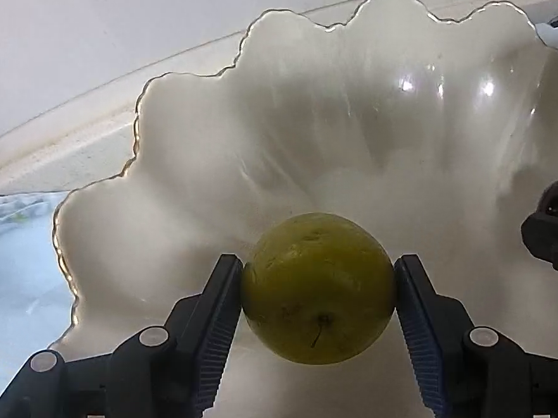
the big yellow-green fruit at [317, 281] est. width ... 1.7 inches
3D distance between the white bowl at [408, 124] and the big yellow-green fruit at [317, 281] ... 4.6 inches
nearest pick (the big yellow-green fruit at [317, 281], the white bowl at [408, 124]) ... the big yellow-green fruit
